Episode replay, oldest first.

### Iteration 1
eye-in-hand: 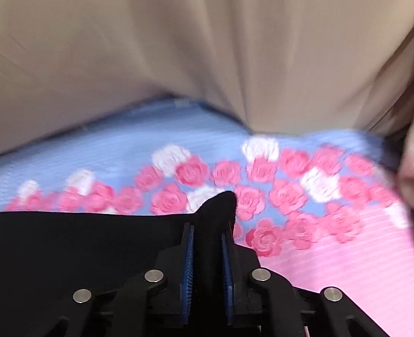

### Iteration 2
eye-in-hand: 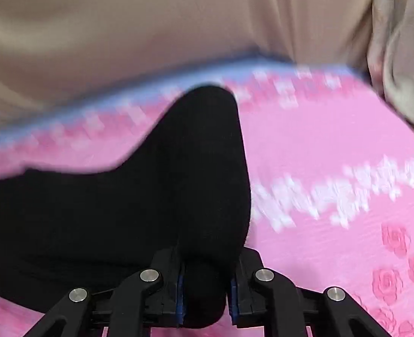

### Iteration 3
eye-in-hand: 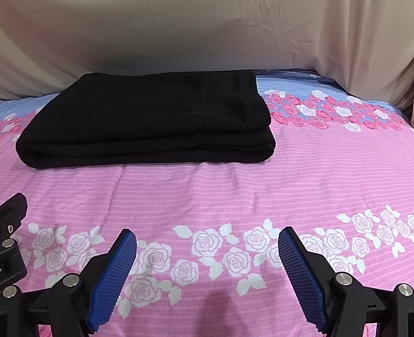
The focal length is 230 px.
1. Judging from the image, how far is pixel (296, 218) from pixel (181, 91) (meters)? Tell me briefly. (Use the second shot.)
Best guess: 0.321 metres.
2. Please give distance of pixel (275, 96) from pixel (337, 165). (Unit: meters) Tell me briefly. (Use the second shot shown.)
Best guess: 0.174 metres.
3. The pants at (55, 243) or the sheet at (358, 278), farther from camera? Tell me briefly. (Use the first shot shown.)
The pants is further.
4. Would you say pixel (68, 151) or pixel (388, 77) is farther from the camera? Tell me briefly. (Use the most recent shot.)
It's pixel (388, 77).
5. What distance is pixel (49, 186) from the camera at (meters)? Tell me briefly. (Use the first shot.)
Roughly 0.211 metres.
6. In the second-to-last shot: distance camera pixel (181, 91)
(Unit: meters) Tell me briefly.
Roughly 0.416 metres.
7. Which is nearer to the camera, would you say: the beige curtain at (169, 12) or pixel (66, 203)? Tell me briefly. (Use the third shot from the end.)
The beige curtain at (169, 12) sits closer.
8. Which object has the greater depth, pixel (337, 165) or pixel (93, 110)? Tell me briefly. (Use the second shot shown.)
Pixel (93, 110), it's more distant.
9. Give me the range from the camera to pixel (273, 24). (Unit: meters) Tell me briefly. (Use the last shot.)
The camera is 0.339 metres from pixel (273, 24).
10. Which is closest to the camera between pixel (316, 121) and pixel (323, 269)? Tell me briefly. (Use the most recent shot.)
That would be pixel (323, 269).
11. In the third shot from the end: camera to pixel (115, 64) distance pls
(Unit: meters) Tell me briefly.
It's roughly 0.172 metres from the lens.
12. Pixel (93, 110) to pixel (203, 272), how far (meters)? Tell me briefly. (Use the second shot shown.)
Somewhere around 0.461 metres.
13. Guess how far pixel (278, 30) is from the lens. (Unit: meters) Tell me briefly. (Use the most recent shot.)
Somewhere near 0.351 metres.
